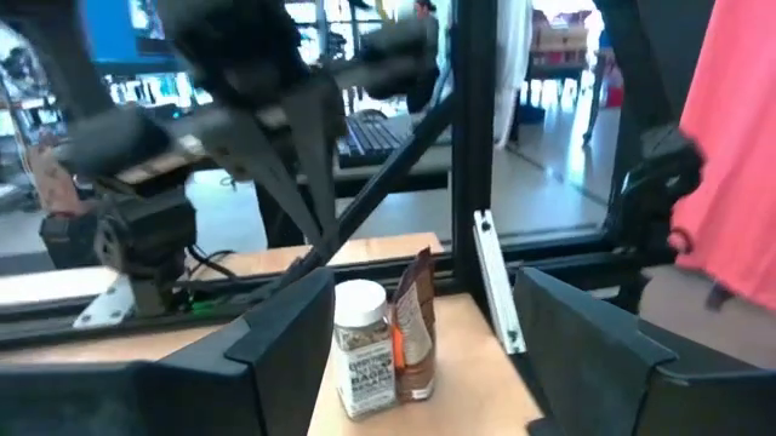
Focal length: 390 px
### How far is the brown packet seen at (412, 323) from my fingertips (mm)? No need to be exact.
Distance from the claw tips to the brown packet seen at (412, 323) is estimated at 193 millimeters.

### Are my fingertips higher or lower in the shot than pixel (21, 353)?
In the shot, the fingertips appear higher than pixel (21, 353).

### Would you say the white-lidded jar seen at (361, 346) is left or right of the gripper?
In this image, the white-lidded jar seen at (361, 346) sits on the gripper's left.

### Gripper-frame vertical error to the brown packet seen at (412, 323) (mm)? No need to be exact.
The gripper's vertical error to the brown packet seen at (412, 323), expressed in its own frame, is 116 millimeters down.

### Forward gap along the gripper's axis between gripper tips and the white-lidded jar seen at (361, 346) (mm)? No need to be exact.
Along the tool axis, the white-lidded jar seen at (361, 346) sits beyond the tool tip by 140 millimeters.

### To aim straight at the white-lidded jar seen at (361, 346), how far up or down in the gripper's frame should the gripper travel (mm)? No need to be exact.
Viewed through the wrist-mounted camera, the white-lidded jar seen at (361, 346) is displaced vertically from the gripper's boresight by 127 millimeters down.

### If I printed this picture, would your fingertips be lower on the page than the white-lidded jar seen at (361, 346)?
No.

